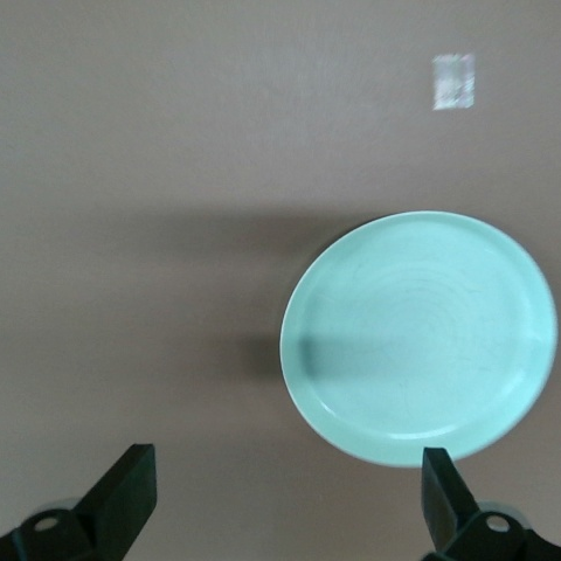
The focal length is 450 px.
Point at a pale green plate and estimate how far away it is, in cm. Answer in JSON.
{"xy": [417, 344], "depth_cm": 32.2}
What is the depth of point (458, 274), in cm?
30.8
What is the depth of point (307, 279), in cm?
29.6
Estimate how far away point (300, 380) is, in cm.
31.9
